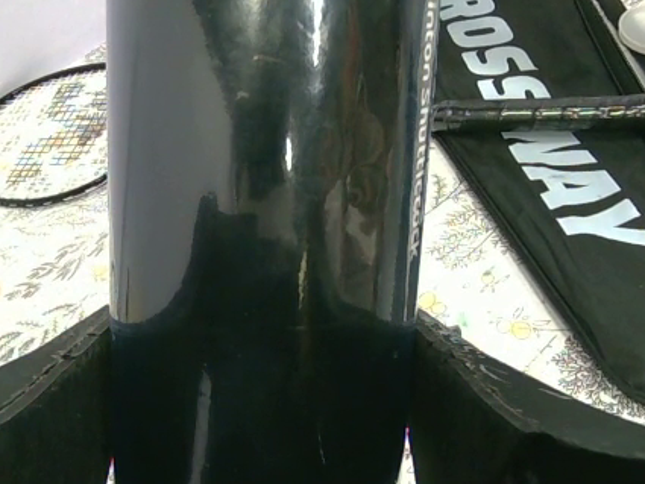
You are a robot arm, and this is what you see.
If I'm looking through this camera, how far away is the spot at x=606, y=289, in centimetres? Round it.
37 centimetres
If I'm looking through this camera, how far away is the spot at x=557, y=78, in centimetres? Round it.
50 centimetres
If I'm looking through this camera, how far away is the spot at x=140, y=387, in centimetres? Round it.
11 centimetres
If I'm looking through this camera, how far away is the spot at x=585, y=451, in centimetres? Round it.
7 centimetres
